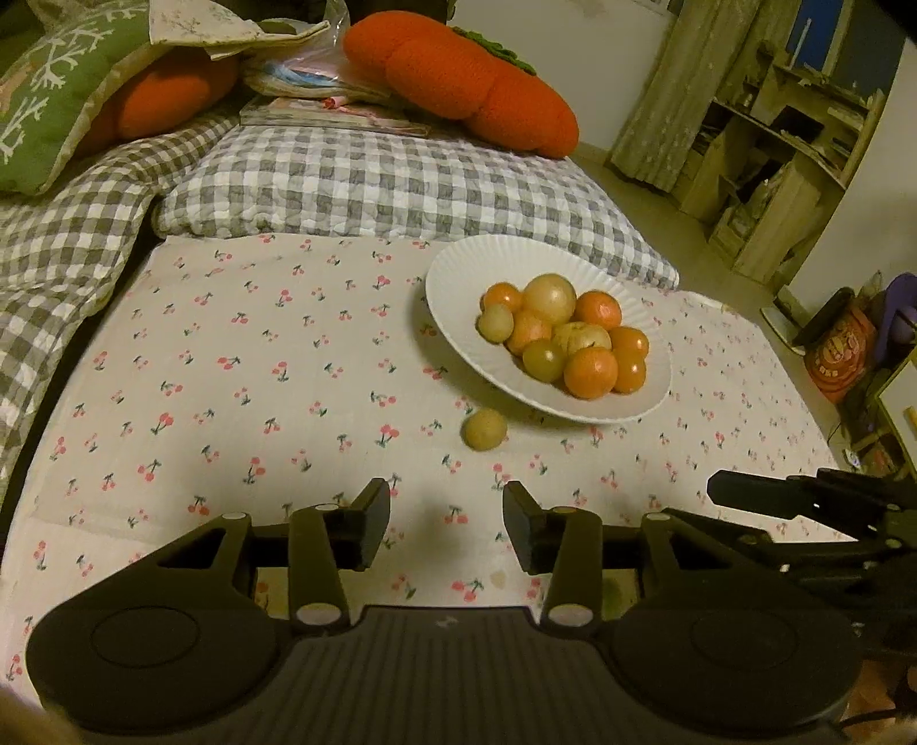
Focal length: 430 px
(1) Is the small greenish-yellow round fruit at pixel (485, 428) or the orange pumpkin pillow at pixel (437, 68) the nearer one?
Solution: small greenish-yellow round fruit
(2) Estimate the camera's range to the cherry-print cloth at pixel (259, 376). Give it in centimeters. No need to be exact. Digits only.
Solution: 28
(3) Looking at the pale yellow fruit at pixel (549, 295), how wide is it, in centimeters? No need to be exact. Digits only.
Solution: 4
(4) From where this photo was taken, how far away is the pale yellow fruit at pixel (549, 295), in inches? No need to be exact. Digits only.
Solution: 13
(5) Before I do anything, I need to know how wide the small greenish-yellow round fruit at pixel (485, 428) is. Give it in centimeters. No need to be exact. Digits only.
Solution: 3
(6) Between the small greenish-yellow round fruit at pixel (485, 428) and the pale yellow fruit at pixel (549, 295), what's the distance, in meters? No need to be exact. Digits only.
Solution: 0.13
